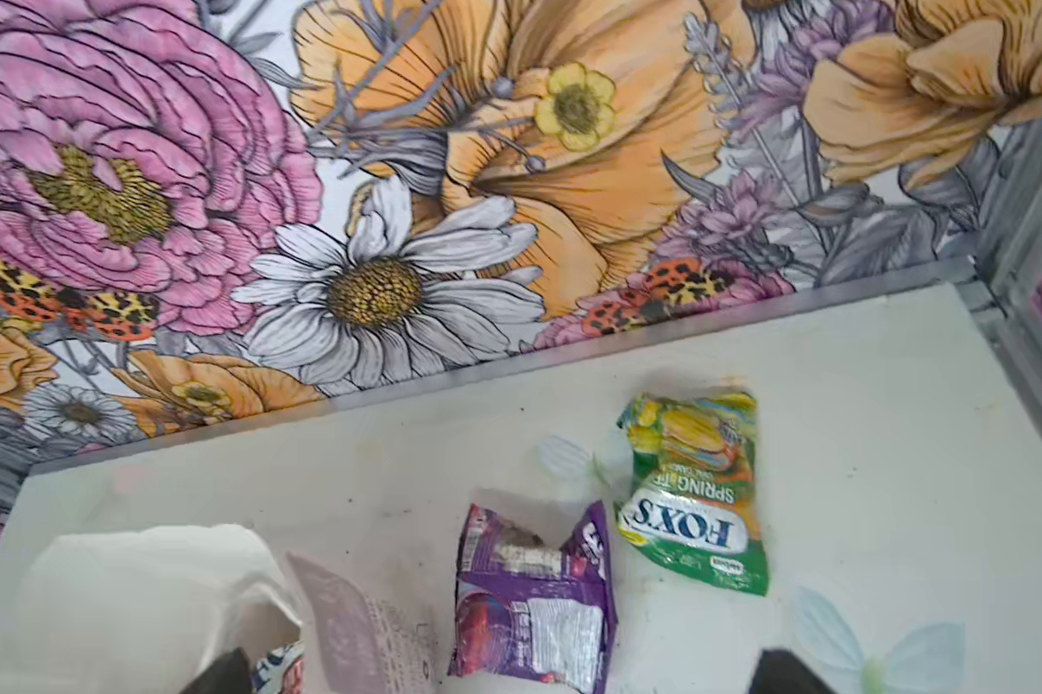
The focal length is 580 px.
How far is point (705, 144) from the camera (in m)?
0.444
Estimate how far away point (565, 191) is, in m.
0.472
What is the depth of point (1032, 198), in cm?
47.2
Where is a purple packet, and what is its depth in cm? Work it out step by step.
Position in the image: (533, 593)
Edge pixels: (456, 592), (613, 604)
Size in the image = √((613 − 456)² + (604 − 592)²) = 157 px
Actual size ≈ 12.5 cm
Distance = focal length × actual size / size in the image = 580 × 12.5 / 157 = 46.2 cm
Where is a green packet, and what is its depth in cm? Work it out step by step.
Position in the image: (688, 521)
Edge pixels: (629, 497), (755, 492)
Size in the image = √((755 − 629)² + (497 − 492)²) = 126 px
Actual size ≈ 9.8 cm
Distance = focal length × actual size / size in the image = 580 × 9.8 / 126 = 45.1 cm
